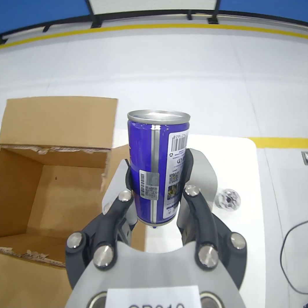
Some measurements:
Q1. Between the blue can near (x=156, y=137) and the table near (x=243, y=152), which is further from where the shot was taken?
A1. The table

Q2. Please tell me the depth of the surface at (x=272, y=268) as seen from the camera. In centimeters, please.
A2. 78.3 centimetres

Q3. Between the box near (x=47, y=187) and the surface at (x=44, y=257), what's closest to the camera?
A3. The surface at (x=44, y=257)

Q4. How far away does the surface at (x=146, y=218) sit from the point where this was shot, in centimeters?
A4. 11.1 centimetres

